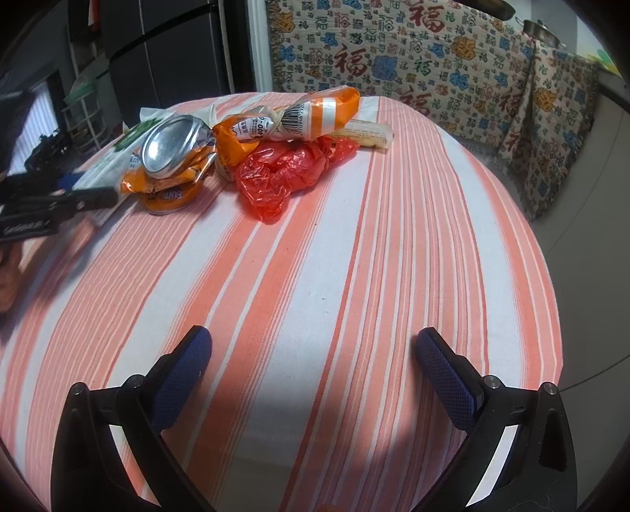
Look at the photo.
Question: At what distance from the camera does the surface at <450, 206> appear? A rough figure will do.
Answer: The camera is separated from the surface at <450, 206> by 16 centimetres.

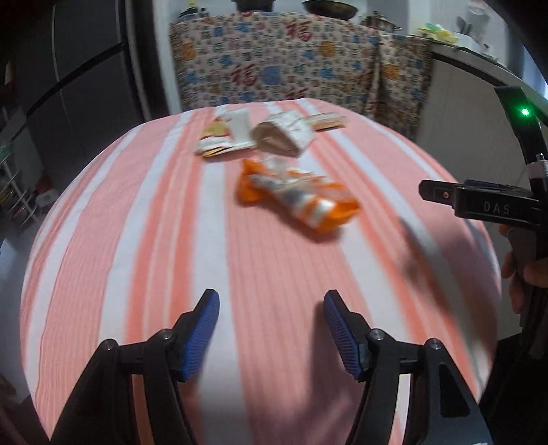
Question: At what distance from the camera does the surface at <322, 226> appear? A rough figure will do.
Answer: The camera is separated from the surface at <322, 226> by 14 centimetres.

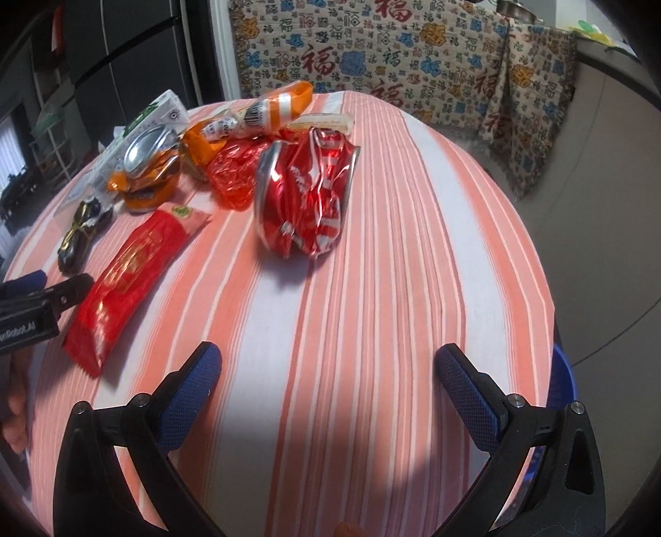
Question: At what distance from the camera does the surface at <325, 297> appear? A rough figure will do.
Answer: The camera is separated from the surface at <325, 297> by 12 centimetres.

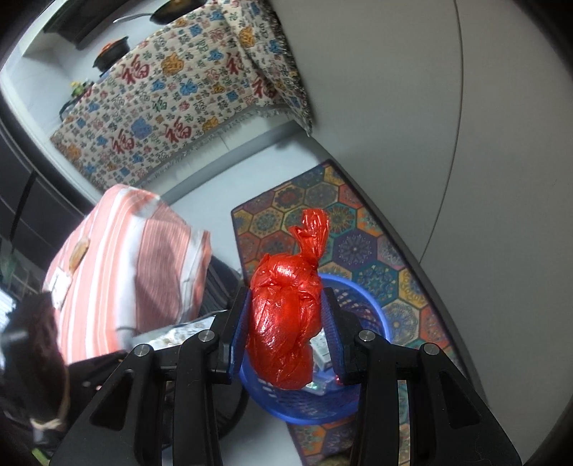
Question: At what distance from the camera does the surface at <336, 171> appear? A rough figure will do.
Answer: The camera is separated from the surface at <336, 171> by 82 centimetres.

